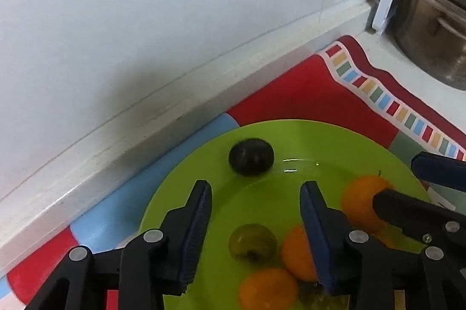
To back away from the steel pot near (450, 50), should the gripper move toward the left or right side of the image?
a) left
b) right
a
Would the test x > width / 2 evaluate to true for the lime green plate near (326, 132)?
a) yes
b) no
a
